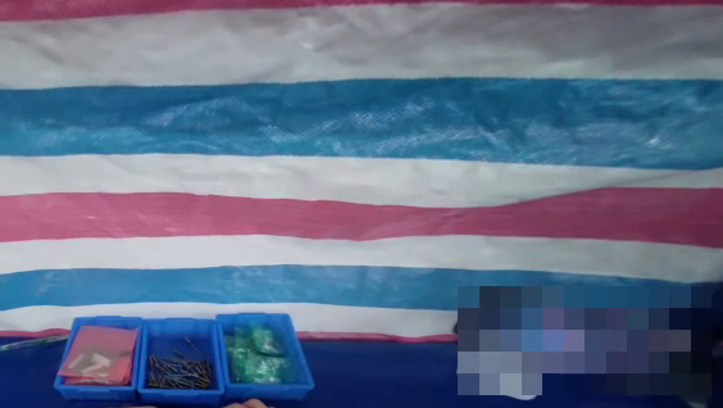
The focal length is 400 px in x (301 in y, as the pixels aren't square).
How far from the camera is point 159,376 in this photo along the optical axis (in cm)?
41.2

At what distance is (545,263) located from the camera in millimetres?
615

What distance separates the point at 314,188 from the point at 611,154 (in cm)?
21.8

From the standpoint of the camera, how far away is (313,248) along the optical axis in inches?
20.90

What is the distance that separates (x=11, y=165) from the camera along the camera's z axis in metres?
0.342

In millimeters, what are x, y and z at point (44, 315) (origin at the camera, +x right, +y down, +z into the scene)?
(-378, 167, 414)

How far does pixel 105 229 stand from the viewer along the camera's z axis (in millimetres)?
421

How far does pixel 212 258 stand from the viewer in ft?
1.625

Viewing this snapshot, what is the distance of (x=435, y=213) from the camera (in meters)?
0.517

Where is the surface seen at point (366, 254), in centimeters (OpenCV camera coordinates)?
(1.4, 7.4, 55.8)

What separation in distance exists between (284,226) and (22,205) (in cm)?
29.8

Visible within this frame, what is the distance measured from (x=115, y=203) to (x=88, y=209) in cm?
3.4

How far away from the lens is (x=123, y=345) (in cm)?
39.5

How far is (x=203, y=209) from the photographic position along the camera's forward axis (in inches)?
17.72

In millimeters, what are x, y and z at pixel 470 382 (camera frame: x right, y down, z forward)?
(121, 246, 499)

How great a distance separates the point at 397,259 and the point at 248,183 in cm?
23.0
